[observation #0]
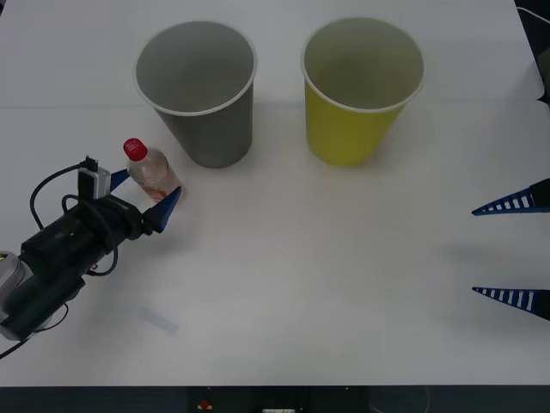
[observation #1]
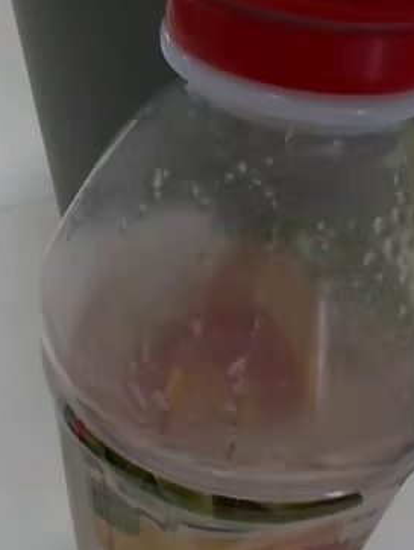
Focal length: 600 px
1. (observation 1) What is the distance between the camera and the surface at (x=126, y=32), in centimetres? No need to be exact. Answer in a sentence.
That's 16 centimetres.
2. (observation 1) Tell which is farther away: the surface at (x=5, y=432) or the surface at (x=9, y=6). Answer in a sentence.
The farther one is the surface at (x=9, y=6).
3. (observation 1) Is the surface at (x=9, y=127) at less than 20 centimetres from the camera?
No
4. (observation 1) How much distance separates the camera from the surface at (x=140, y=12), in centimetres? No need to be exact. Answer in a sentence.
I'd say 16 centimetres.
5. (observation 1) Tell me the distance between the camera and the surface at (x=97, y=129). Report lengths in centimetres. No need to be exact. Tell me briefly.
20 centimetres.
